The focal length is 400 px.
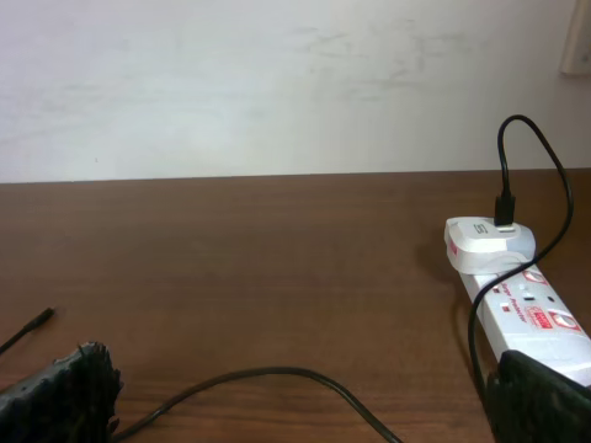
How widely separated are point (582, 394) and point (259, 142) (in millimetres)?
570

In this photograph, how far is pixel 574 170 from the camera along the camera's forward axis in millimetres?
594

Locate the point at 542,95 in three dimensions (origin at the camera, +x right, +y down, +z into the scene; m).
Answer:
(0.349, -0.178, 0.549)

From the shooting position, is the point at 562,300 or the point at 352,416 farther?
the point at 562,300

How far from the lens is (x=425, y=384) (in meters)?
0.28

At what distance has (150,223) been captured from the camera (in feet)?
1.70

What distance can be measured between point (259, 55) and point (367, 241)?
11.71 inches

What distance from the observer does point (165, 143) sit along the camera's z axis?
0.62 metres

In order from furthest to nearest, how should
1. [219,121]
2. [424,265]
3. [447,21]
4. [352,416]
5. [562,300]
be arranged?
1. [219,121]
2. [447,21]
3. [424,265]
4. [562,300]
5. [352,416]

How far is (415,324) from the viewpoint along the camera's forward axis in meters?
0.34

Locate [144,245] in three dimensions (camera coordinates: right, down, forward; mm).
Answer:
(-177, 28, 474)

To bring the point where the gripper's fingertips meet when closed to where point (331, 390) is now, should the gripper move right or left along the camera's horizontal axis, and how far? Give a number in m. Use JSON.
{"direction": "right", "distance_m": 0.024}

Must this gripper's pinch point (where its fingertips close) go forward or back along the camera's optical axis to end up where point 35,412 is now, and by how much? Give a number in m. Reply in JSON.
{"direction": "back", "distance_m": 0.025}

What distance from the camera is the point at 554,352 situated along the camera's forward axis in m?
0.27

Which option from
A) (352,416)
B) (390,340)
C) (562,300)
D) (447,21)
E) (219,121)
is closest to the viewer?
(352,416)

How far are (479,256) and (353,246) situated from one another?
0.467ft

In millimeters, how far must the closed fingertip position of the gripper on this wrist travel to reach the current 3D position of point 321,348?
235

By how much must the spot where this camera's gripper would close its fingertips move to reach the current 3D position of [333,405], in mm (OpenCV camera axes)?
(24, 92, 180)

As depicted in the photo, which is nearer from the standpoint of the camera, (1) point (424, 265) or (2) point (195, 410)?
(2) point (195, 410)

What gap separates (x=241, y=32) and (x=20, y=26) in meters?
0.30

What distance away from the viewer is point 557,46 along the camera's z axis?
51.8 cm

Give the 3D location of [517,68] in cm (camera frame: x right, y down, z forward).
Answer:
(30.5, -21.0, 53.4)

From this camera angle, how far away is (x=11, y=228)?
1.739ft

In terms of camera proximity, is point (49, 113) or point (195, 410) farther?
point (49, 113)

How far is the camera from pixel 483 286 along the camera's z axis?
0.34 meters

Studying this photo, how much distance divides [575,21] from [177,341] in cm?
60.2

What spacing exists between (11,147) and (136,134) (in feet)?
0.67
